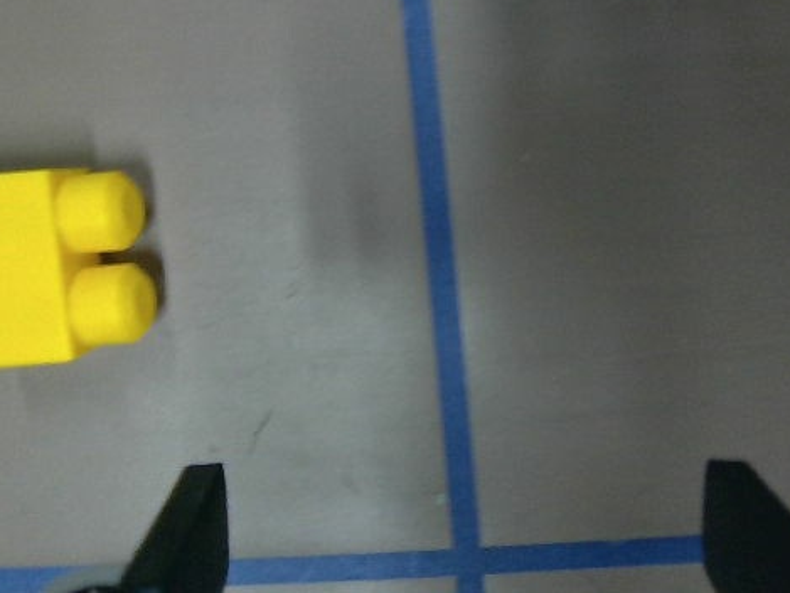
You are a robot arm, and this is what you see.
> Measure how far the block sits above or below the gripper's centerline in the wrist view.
1.5 centimetres up
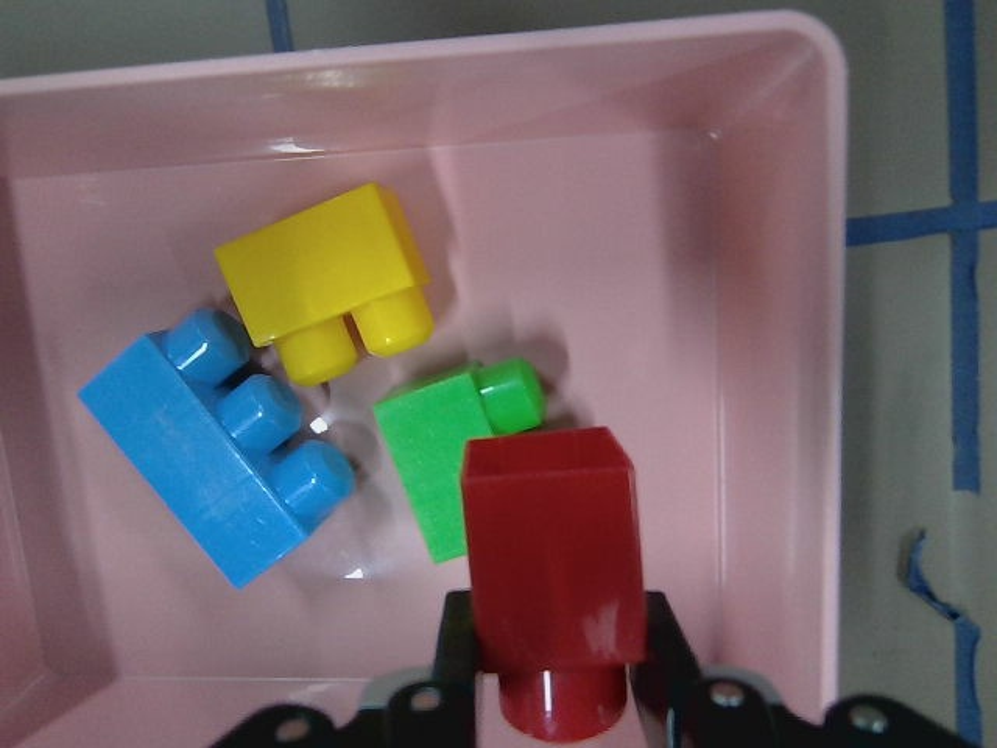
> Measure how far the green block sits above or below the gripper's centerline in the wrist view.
3.1 centimetres up
